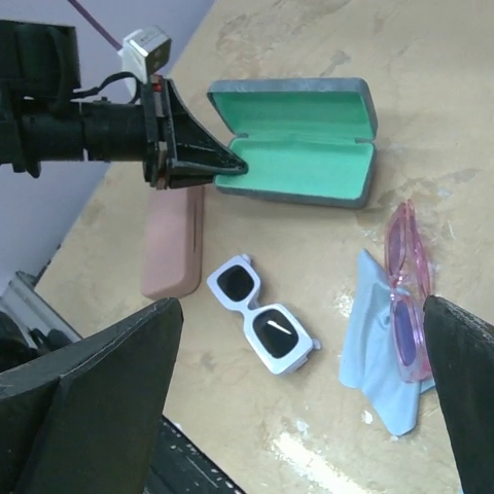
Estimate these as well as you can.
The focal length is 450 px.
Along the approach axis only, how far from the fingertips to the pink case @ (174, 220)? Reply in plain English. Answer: Roughly 12 inches ahead of the tips.
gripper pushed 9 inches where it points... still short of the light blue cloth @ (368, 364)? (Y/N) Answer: N
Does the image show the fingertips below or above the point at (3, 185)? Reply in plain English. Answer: The fingertips appear below the point at (3, 185) in the image.
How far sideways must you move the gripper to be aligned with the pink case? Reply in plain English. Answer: 6 inches left or so.
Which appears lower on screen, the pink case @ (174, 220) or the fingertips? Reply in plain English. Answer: In the camera image, the fingertips appear lower than the pink case @ (174, 220).
